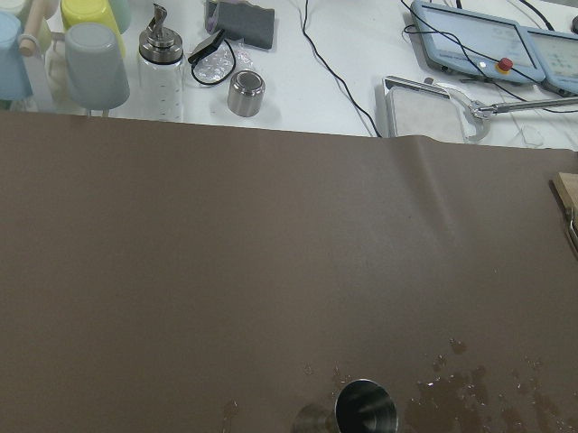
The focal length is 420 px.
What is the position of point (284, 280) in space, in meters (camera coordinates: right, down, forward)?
(-0.005, 0.066, 0.456)

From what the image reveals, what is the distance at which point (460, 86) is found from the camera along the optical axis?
898mm

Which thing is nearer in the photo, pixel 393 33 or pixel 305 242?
pixel 305 242

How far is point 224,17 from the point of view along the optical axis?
2.605 feet

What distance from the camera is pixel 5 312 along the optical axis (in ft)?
1.221

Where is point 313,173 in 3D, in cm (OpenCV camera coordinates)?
(3.1, -5.9, 54.2)

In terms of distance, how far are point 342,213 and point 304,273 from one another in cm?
10.0

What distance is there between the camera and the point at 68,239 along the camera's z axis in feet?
1.379

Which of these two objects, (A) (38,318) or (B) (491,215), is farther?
(B) (491,215)

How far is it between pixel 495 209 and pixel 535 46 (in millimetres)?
657

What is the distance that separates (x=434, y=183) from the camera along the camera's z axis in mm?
585

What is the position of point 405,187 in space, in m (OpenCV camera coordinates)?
(0.158, -0.043, 0.570)

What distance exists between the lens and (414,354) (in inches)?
17.70

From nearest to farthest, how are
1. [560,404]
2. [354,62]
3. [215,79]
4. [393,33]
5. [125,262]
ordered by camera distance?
[125,262] < [560,404] < [215,79] < [354,62] < [393,33]

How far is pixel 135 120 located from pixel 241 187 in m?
0.155

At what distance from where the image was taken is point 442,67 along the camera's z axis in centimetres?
90.3

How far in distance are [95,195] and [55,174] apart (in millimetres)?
49

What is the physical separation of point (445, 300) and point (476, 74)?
0.613 metres

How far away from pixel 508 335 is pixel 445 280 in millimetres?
92

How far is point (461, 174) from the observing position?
61.0cm

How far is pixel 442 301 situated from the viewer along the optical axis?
0.493 m

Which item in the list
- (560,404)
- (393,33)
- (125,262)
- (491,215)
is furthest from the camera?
(393,33)

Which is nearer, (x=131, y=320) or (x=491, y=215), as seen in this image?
(x=131, y=320)
